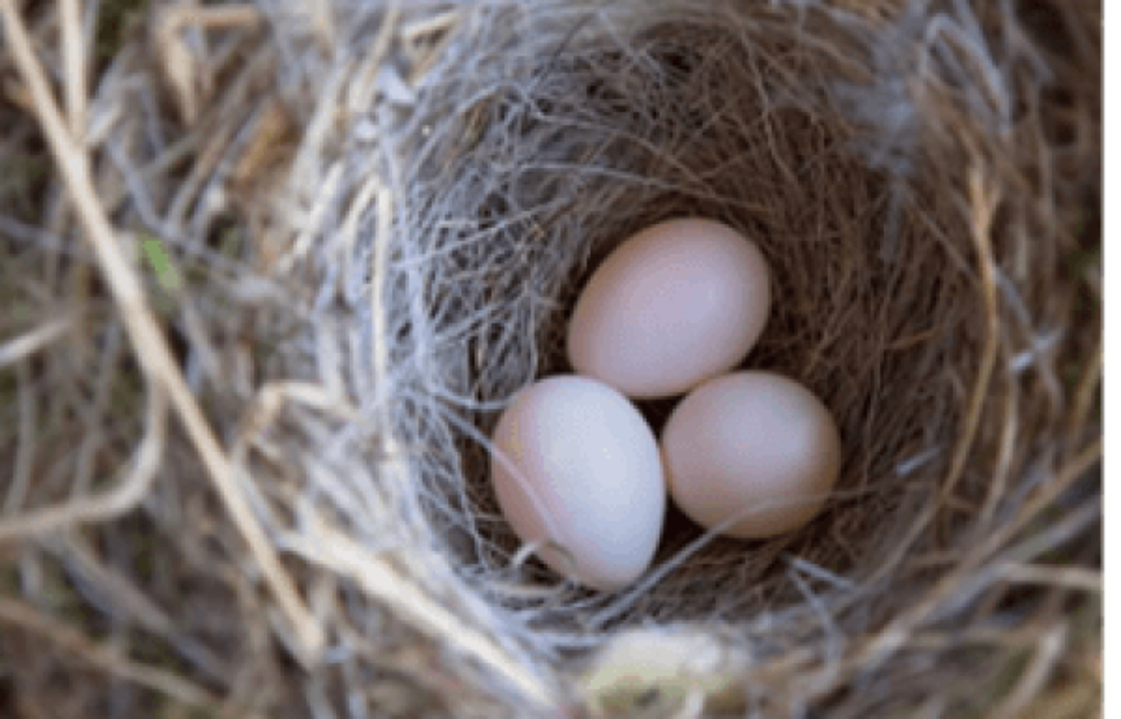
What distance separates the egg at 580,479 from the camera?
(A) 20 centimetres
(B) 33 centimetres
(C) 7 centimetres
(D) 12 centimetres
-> (D)
